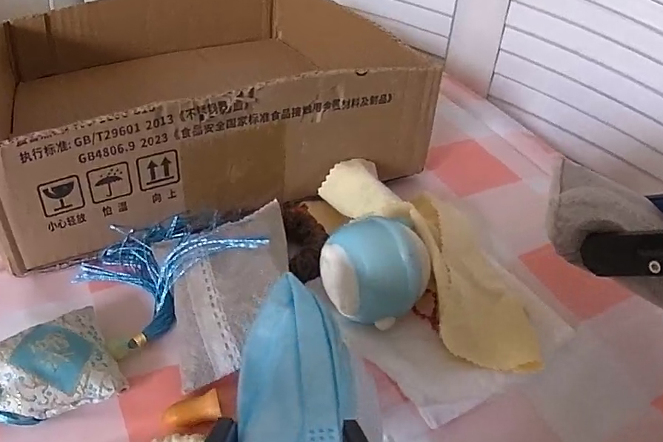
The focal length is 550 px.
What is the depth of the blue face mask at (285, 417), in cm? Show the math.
Real size ≈ 2.6 cm
Edges: (238, 413), (342, 423)
Apparent size = √((342 - 238)² + (423 - 413)²) = 104 px
Distance from the camera = focal length × real size / apparent size = 550 × 2.6 / 104 = 13.8 cm
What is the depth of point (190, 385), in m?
0.218
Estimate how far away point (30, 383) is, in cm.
19.6
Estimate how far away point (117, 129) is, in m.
0.226
